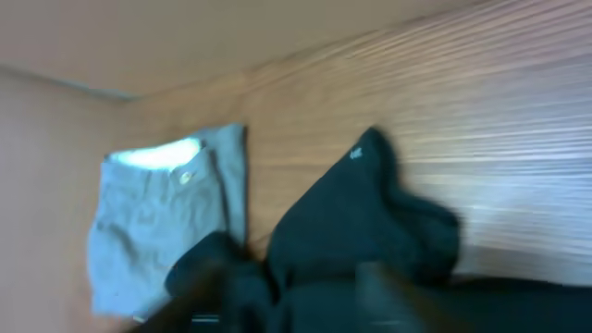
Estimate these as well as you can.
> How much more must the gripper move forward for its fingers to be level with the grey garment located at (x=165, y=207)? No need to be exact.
Still 31 centimetres.
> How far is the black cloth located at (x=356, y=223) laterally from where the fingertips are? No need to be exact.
6 centimetres right to line up with the black cloth.
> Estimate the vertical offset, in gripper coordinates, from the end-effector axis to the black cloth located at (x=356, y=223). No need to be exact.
The TCP, moving up or down in the end effector's frame to center on the black cloth located at (x=356, y=223), needs to go 11 centimetres down.
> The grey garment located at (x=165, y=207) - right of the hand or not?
no
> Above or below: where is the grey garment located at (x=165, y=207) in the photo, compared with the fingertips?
The grey garment located at (x=165, y=207) appears above the fingertips in the photo.
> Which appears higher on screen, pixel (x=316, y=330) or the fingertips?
In the image, the fingertips appear higher than pixel (x=316, y=330).
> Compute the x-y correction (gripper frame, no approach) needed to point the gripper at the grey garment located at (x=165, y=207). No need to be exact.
The sideways and vertical offset from the gripper's axis to the grey garment located at (x=165, y=207) is 19 centimetres left and 17 centimetres down.
